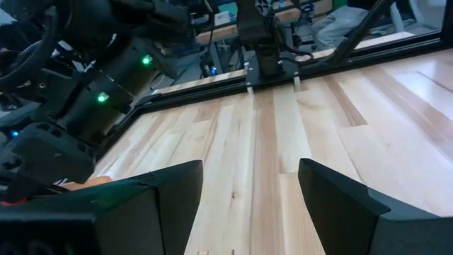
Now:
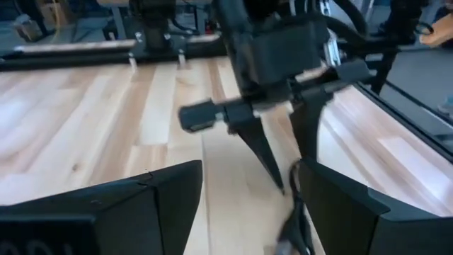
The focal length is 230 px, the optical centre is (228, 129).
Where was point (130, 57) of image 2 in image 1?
[248, 86]
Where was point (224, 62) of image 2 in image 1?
[343, 77]
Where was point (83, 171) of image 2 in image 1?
[242, 199]
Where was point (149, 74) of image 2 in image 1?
[268, 100]
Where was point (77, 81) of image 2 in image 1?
[207, 114]
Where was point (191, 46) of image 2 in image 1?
[304, 66]
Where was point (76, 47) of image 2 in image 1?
[196, 84]
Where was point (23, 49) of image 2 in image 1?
[160, 91]
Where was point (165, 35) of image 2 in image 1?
[278, 60]
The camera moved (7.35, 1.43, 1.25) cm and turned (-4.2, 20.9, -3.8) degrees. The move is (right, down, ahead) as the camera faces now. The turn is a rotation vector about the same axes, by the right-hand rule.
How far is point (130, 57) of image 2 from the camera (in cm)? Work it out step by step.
In image 1: (248, 86)
Lens distortion: small
Without the rotation = (248, 86) rotated by (4.2, -20.9, 3.8) degrees = (166, 65)
Disparity in x = 166 - 130 = 36 px
Pixels from centre = 166 - 228 = -62 px
Depth = (focal length * move right - pixels from centre * move ahead) / disparity = (230 * 7.35 - (-62) * 1.25) / 36 = (1690.5 - (-77.5)) / 36 = 1768 / 36 = 49.1 cm
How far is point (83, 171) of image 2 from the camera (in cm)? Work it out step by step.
In image 1: (242, 199)
Lens distortion: small
Without the rotation = (242, 199) rotated by (4.2, -20.9, 3.8) degrees = (152, 182)
Disparity in x = 152 - 83 = 69 px
Pixels from centre = 152 - 228 = -76 px
Depth = (focal length * move right - pixels from centre * move ahead) / disparity = (230 * 7.35 - (-76) * 1.25) / 69 = (1690.5 - (-95)) / 69 = 1785.5 / 69 = 25.9 cm
